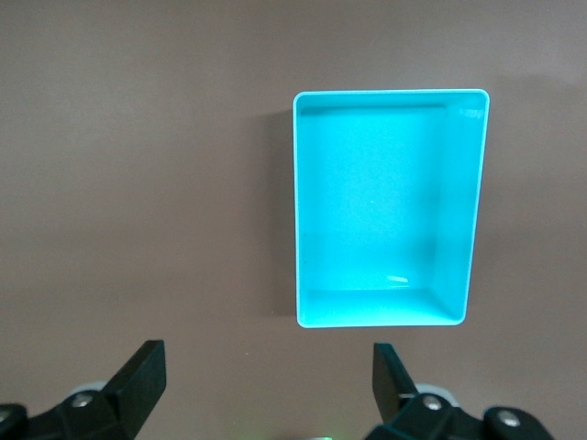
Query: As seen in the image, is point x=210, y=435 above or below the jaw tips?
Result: below
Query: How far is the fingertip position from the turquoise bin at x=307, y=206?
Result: 40.9 centimeters
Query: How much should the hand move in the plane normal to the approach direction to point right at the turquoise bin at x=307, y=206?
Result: right by 3.4 centimeters, up by 3.6 centimeters
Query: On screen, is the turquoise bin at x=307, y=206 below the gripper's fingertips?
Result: no
